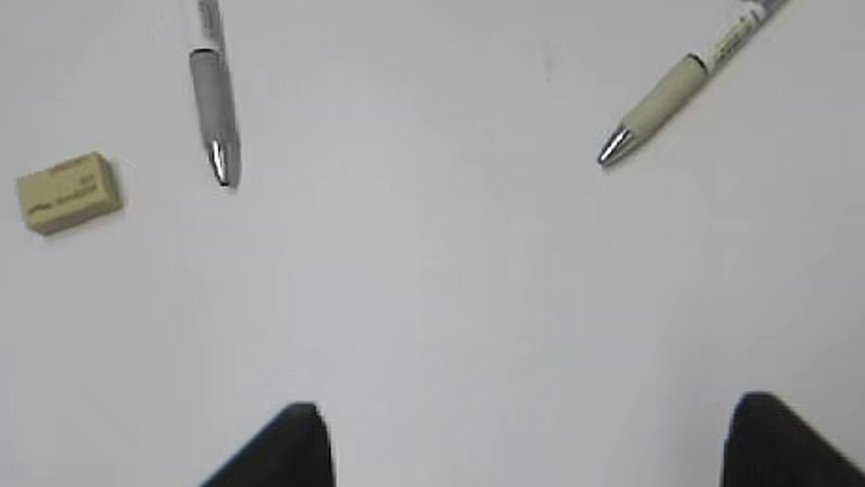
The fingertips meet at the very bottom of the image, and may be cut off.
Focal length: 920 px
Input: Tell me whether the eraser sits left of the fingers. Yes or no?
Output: yes
